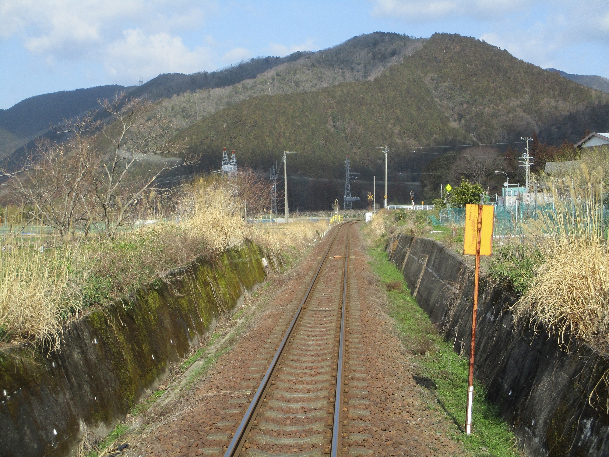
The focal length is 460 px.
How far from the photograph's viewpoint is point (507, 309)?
6.55 m

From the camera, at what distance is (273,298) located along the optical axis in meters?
13.6

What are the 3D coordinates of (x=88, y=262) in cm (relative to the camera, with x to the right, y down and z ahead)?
(-312, 49, 663)

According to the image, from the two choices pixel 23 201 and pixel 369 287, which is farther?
pixel 369 287

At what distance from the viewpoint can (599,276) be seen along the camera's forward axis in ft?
15.6

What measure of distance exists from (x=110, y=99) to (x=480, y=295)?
1151 cm

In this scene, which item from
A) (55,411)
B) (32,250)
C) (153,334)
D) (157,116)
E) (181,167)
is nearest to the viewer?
(55,411)

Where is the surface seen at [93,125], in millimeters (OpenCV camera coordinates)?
(-4806, -2346, 10484)

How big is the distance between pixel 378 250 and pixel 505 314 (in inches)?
821

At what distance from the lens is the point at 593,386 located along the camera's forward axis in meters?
4.13

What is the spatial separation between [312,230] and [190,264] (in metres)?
26.2

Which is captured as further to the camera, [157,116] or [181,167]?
[181,167]

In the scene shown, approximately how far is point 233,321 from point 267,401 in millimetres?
5511

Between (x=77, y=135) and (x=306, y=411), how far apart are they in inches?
313

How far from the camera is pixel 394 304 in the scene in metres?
12.8

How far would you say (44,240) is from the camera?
748 cm

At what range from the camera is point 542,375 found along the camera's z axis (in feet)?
16.4

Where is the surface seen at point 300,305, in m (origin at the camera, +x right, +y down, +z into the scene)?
(-0.10, 1.97, 11.73)

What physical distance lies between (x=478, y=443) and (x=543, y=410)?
0.87 meters

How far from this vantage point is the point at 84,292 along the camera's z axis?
609 cm

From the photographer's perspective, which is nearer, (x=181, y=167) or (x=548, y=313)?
(x=548, y=313)

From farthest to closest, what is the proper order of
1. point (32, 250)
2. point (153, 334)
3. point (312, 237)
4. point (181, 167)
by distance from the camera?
point (181, 167) → point (312, 237) → point (153, 334) → point (32, 250)

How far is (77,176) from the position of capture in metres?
9.33
